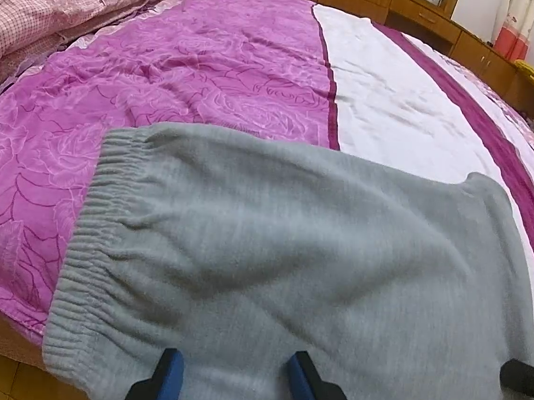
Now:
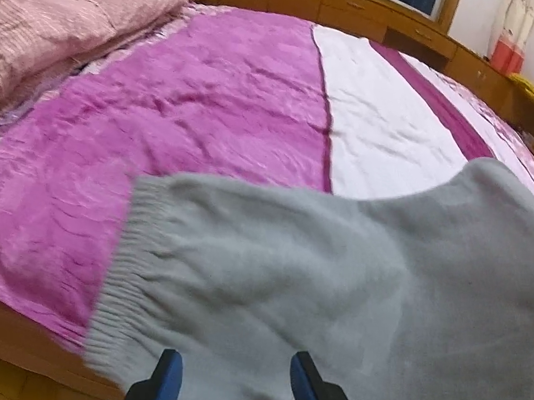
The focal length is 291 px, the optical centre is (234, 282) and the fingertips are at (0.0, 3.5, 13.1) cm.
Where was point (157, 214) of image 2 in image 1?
[131, 173]
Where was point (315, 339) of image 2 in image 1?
[328, 330]
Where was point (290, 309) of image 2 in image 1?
[299, 294]
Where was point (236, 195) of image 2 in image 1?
[232, 149]
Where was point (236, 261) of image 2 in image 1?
[230, 233]
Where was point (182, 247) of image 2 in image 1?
[160, 216]
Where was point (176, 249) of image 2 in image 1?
[153, 218]
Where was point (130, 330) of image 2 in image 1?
[96, 323]
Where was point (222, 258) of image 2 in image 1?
[212, 229]
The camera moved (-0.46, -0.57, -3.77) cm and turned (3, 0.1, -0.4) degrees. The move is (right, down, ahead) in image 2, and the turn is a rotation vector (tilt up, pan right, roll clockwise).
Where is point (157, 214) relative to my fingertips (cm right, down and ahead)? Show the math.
In image 1: (131, 173)
Lens distortion: too large to triangulate
Estimated depth ≈ 16.5 cm
Right of the camera ≈ -4.5 cm
Down from the camera ≈ -4.1 cm
From the fingertips = (right, down, depth) − fingertips = (-4.5, -4.1, 16.5) − (0.0, 3.5, 13.1) = (-4.5, -7.6, 3.4) cm
Between the fingers? no
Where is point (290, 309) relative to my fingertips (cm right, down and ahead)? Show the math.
In image 1: (299, 294)
Lens distortion: small
Corrected for the turn = (299, 294) rotated by (-3, -0.1, 0.4) degrees = (299, 310)
Parallax in x = 299 − 290 = 9 px, too small to triangulate
Estimated depth ≈ 15.2 cm
Right of the camera = (x − centre x) × depth ÷ focal length = (290 − 234) × 15.2 ÷ 291 = 2.9 cm
Down from the camera = (y − centre y) × depth ÷ focal length = (309 − 282) × 15.2 ÷ 291 = 1.4 cm
From the fingertips = (right, down, depth) − fingertips = (2.9, 1.4, 15.2) − (0.0, 3.5, 13.1) = (2.9, -2.1, 2.1) cm
Between the fingers? no
